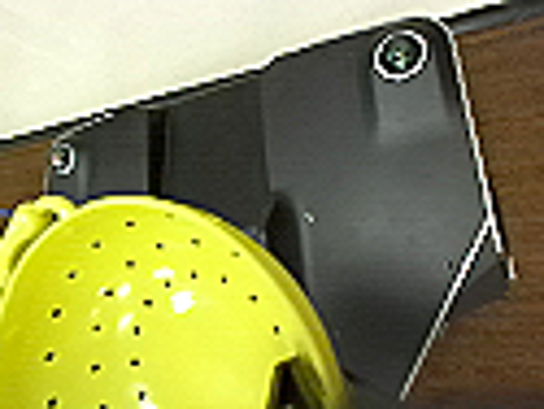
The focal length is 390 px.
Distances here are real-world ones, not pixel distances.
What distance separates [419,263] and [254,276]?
0.982ft

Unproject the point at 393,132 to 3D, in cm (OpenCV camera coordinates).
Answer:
(13.2, -7.8, 43.5)

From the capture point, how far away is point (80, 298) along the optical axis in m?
0.155

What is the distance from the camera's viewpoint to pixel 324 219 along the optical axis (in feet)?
1.472

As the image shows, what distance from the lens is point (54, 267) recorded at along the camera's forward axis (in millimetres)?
146

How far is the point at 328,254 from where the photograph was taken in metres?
0.439

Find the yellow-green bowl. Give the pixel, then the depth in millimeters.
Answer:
(132, 319), 164 millimeters

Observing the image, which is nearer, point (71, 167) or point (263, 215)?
point (263, 215)

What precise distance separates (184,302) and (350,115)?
0.354m

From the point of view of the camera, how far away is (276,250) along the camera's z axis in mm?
459

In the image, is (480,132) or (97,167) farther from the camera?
(97,167)

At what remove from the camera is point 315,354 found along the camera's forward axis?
0.121 m

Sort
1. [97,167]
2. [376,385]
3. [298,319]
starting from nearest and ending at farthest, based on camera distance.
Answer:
[298,319], [376,385], [97,167]

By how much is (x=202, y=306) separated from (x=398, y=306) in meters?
0.294

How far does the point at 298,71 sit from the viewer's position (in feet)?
1.610

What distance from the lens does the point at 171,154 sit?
0.621 meters

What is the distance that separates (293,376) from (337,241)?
13.03 inches

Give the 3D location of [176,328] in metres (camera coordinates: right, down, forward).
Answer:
(-0.039, 0.051, 0.158)
